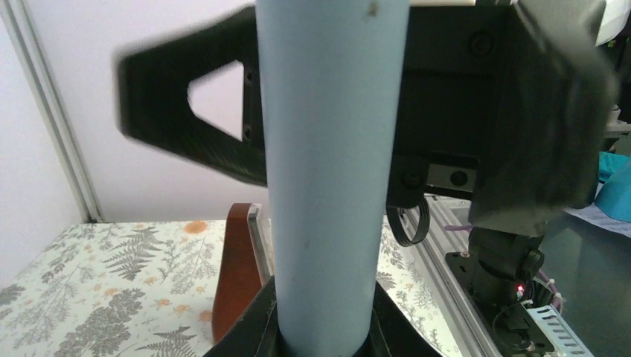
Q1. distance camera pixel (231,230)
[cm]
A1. 38.5 cm from the camera.

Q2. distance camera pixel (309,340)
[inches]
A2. 2.7 in.

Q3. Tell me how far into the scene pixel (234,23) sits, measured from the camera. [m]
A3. I'd estimate 0.080 m.

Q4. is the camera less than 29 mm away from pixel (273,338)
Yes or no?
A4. No.

